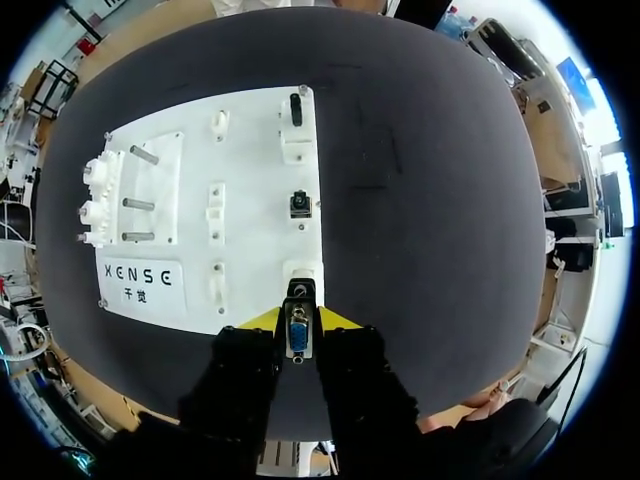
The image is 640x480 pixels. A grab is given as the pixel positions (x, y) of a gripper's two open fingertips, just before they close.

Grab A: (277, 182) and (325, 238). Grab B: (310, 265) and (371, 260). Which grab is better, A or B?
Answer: A

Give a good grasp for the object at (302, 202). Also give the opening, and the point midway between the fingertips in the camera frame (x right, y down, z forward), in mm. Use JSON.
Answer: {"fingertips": [[278, 209], [323, 206]], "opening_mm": 38, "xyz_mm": [-6, -22, 179]}

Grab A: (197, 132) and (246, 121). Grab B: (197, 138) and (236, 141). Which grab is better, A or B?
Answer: A

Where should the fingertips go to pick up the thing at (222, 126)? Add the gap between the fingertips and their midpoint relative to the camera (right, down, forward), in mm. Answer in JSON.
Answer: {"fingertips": [[205, 127], [237, 123]], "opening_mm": 35, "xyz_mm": [-87, -109, 179]}

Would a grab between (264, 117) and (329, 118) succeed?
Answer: Yes

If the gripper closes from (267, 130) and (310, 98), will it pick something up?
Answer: Yes

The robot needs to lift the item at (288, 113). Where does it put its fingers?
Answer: [[276, 117], [316, 122]]

